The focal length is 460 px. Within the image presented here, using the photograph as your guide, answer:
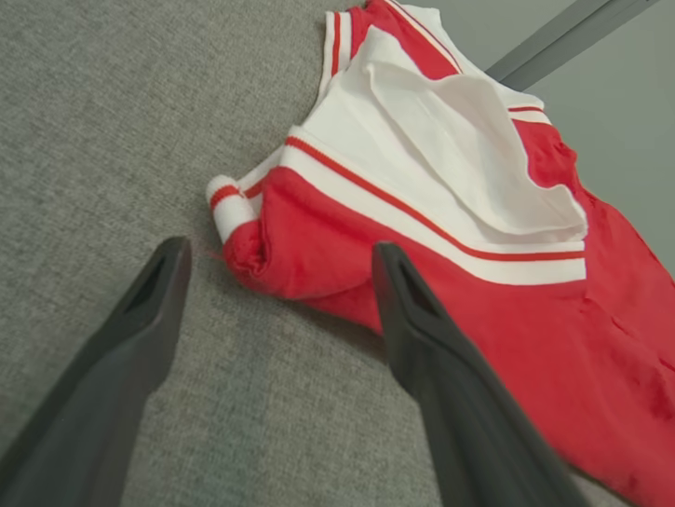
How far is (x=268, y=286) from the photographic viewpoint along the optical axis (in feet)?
0.39

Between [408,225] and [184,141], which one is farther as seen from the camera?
[408,225]

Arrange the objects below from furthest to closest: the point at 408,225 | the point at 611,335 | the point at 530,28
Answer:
the point at 530,28 → the point at 611,335 → the point at 408,225

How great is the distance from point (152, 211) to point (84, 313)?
1.26 inches

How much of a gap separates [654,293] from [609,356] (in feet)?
0.41

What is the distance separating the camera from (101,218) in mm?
104

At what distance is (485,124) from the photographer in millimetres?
197

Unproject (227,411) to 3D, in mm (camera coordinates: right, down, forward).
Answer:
(-26, 38, 109)

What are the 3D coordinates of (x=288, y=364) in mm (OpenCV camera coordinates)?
(-13, 30, 125)

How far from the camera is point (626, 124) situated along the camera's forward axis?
27.34 inches

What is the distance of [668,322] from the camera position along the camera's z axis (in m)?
0.32

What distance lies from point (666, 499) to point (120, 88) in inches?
10.81

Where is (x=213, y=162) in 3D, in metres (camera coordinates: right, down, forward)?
(-0.037, -0.027, 0.133)

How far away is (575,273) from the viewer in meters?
0.21

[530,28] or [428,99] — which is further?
[530,28]

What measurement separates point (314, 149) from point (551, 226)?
0.11m

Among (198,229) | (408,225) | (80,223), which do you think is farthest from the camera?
(408,225)

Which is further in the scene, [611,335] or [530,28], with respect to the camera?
[530,28]

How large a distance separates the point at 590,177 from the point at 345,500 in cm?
78.1

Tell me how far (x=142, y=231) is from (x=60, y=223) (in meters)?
0.02

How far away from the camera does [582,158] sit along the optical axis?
749 millimetres

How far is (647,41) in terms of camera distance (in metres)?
0.60

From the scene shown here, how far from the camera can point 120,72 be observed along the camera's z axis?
12.3cm
